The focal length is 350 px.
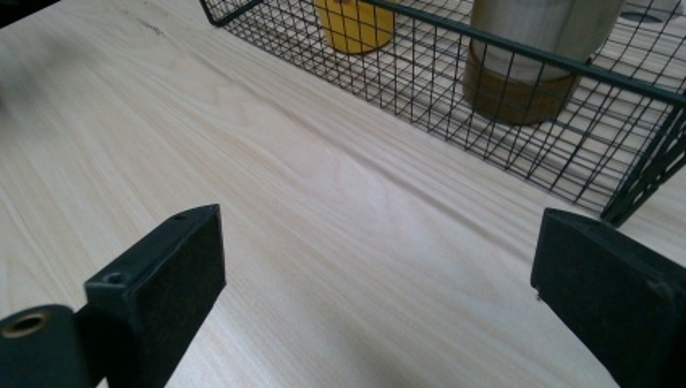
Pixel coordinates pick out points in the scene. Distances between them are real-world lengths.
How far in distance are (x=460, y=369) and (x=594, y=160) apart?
142 millimetres

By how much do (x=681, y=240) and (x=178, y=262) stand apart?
21.9 cm

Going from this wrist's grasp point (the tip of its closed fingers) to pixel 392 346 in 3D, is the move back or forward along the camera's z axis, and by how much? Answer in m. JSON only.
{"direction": "forward", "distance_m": 0.046}

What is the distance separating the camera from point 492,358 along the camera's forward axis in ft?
0.492

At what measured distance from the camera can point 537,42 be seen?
0.171 m

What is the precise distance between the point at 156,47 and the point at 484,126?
315mm

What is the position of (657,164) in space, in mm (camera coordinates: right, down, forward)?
(124, -12, 138)

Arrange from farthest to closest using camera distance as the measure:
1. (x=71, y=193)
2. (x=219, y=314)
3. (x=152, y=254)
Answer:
(x=71, y=193) → (x=219, y=314) → (x=152, y=254)

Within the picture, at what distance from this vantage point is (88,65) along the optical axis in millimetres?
343

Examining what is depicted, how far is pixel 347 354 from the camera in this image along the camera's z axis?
159mm

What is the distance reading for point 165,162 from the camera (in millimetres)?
249

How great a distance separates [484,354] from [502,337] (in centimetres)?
1.1

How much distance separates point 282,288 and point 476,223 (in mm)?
108

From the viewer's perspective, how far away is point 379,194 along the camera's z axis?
20.7cm

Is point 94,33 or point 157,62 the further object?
point 94,33

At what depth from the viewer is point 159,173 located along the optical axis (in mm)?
243

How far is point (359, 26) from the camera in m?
0.263

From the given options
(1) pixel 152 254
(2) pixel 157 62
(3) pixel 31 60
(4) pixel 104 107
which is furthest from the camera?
(3) pixel 31 60

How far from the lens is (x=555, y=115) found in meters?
0.210

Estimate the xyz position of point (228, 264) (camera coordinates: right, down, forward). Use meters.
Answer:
(-0.063, 0.039, 0.195)

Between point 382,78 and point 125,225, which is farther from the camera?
point 382,78

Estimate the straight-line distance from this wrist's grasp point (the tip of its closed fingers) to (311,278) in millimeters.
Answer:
84

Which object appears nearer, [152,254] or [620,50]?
[152,254]

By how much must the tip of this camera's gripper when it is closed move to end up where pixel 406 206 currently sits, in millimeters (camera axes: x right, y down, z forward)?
(28, 0, 87)

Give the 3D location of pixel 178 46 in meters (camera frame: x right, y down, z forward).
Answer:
(-0.159, -0.143, 0.338)

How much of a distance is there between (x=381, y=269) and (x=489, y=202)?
0.071 m

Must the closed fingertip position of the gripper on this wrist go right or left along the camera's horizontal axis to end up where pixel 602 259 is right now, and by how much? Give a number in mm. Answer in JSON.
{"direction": "right", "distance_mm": 43}
